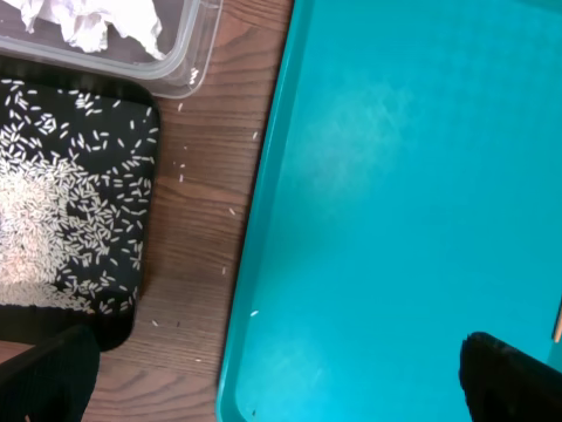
**Give the distance from the end effector fingertips to the white napkin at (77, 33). Report lengths in inches. Roughly is fine. Reply in plain English.**
The distance from the fingertips to the white napkin is 10 inches.

